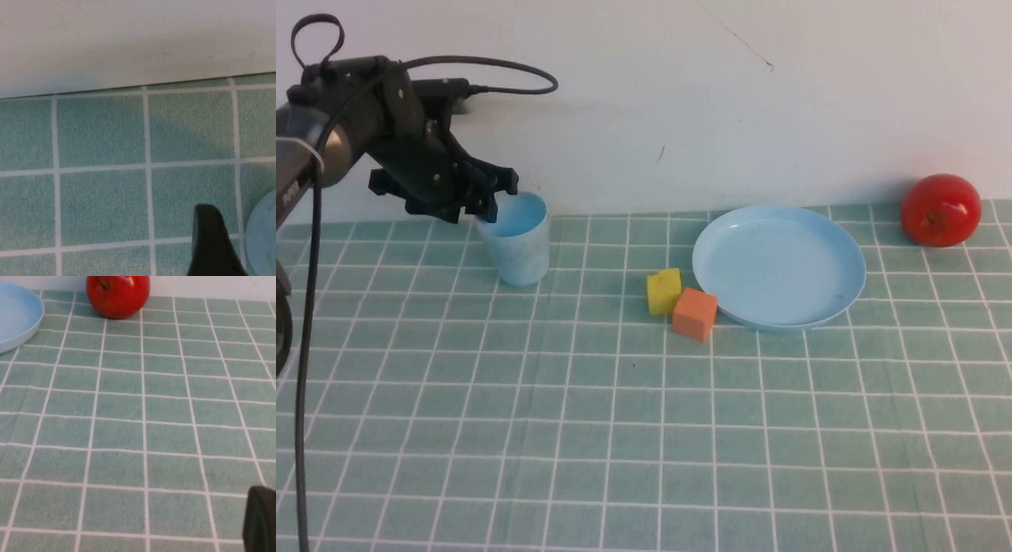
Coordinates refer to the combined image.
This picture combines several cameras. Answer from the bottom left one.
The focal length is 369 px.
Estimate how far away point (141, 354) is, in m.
0.41
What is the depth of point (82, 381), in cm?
37.0
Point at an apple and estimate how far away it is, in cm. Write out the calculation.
Location: (118, 287)
Edges: (86, 288), (150, 288)
Apparent span = 150 - 86 = 64 px
Actual span ~ 7.6 cm
Depth = focal length * actual span / apparent span = 369 * 7.6 / 64 = 43.8 cm
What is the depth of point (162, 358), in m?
0.41
